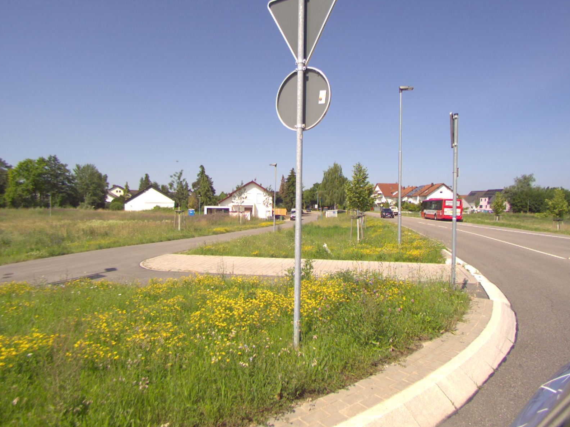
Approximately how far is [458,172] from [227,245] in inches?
348

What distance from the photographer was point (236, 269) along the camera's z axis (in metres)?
9.87

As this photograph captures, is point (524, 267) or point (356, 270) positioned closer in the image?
point (356, 270)

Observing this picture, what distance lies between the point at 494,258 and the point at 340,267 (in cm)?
633

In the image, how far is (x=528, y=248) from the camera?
52.7ft

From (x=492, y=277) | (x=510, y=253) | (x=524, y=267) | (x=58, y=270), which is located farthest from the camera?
(x=510, y=253)

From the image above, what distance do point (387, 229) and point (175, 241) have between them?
55.7 feet

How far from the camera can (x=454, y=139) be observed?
6062 mm

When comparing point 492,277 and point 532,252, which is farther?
point 532,252

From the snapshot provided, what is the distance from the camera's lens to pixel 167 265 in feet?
35.0

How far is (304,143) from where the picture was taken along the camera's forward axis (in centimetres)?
349

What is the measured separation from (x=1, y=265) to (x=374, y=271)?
36.8 ft

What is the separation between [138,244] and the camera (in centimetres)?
1680

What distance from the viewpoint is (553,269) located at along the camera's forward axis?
10308 mm

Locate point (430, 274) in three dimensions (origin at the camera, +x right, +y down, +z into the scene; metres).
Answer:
(3.60, 1.45, 9.07)

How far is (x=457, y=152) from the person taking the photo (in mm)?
6175

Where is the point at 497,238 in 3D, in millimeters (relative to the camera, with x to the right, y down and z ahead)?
(12286, 1371, 21394)

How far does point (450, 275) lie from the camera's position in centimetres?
904

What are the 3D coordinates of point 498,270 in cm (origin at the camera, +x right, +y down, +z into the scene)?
(576, 148, 999)

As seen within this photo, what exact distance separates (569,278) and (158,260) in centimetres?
1123

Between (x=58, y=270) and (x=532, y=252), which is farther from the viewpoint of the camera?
(x=532, y=252)

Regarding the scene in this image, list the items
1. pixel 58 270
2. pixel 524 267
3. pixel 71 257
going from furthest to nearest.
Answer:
pixel 71 257 > pixel 524 267 > pixel 58 270

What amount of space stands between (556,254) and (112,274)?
15396 mm
